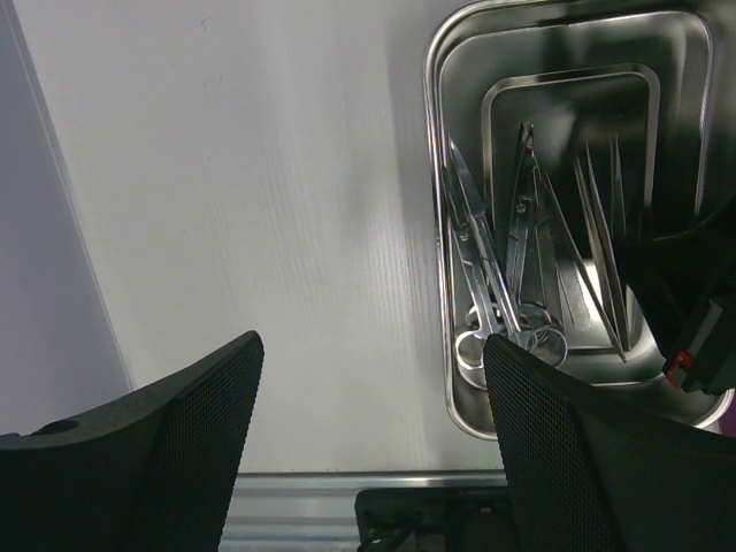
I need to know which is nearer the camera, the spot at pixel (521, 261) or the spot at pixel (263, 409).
The spot at pixel (521, 261)
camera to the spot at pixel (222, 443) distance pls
11.0 cm
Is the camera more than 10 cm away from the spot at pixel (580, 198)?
Yes
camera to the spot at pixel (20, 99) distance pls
28.7 cm
